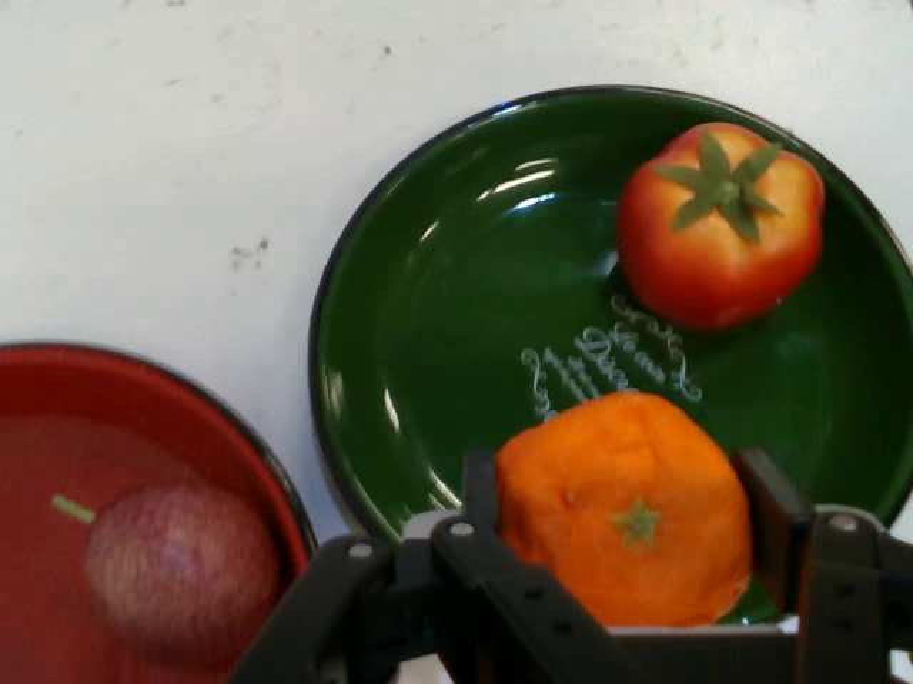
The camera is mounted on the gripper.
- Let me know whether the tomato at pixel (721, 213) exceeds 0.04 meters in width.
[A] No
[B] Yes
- B
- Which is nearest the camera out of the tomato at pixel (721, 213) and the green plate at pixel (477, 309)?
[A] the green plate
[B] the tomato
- B
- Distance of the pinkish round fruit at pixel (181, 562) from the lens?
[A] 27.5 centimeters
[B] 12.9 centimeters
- A
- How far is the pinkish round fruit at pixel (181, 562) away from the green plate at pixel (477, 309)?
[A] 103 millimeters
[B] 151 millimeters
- B
